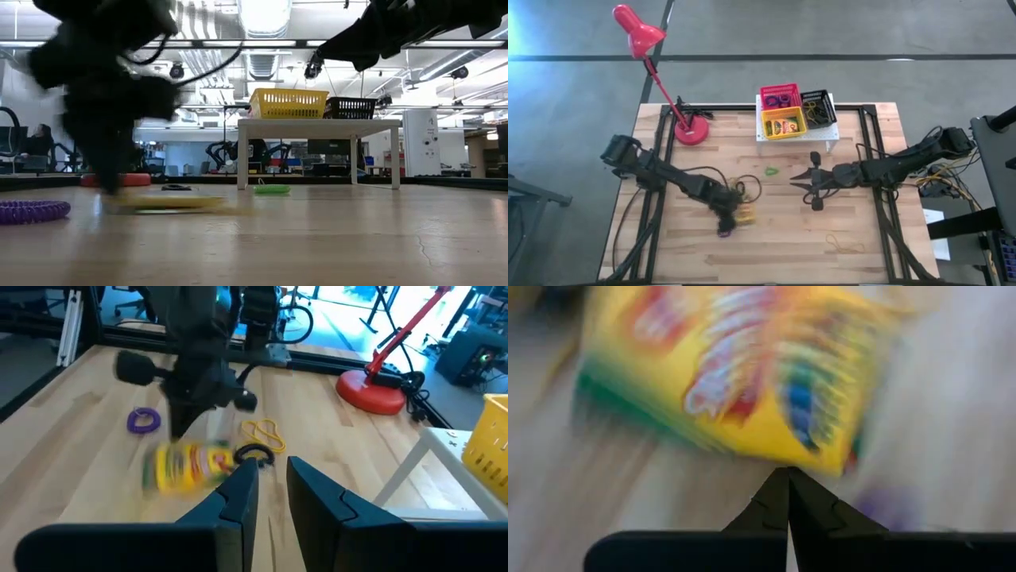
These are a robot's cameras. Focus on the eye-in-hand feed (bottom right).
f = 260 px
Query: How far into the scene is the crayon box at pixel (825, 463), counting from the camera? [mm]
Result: Maybe 113 mm.
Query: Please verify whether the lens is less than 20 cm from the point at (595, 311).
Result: yes
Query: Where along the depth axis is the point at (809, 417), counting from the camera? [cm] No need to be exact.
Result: I'd say 11 cm.
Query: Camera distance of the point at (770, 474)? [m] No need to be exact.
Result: 0.10 m.
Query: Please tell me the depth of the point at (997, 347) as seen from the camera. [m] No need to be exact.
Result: The depth is 0.15 m.
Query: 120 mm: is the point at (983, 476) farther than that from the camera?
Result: yes
